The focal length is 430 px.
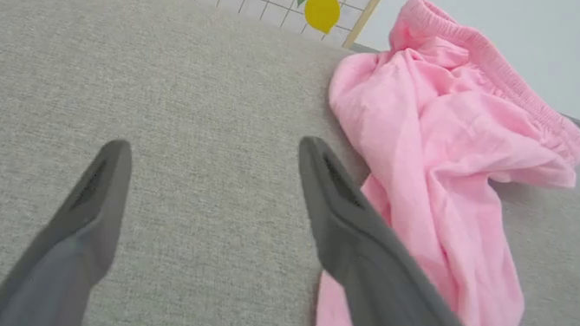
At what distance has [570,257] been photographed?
1.039 feet

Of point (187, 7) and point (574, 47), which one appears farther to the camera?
point (574, 47)

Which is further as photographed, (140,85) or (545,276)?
(545,276)

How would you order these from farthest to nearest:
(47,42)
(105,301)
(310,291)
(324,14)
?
(324,14), (47,42), (310,291), (105,301)

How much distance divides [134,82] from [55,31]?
0.207 feet

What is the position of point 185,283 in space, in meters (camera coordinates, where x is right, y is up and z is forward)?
(-0.042, -0.048, 0.173)

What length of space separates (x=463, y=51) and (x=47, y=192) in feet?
0.980

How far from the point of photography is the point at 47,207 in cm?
16.2

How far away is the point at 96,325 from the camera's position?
0.481ft

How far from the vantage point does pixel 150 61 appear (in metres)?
0.257

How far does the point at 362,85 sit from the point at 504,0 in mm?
934

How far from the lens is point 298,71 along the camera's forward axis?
328 millimetres

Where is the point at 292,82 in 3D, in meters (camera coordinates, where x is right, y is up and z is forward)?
(0.001, 0.058, 0.313)

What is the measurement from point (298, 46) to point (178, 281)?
9.70 inches

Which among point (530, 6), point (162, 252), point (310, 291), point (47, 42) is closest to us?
point (162, 252)

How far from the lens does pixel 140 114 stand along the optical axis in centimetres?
22.1

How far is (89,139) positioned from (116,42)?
9.2 cm

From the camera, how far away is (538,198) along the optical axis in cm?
35.5

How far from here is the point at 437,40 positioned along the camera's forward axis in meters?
0.337

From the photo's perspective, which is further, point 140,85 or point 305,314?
point 140,85

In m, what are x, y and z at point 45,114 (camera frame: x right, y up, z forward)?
(-0.119, 0.023, 0.191)

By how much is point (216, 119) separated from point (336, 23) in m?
0.672

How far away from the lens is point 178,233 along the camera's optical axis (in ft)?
0.606
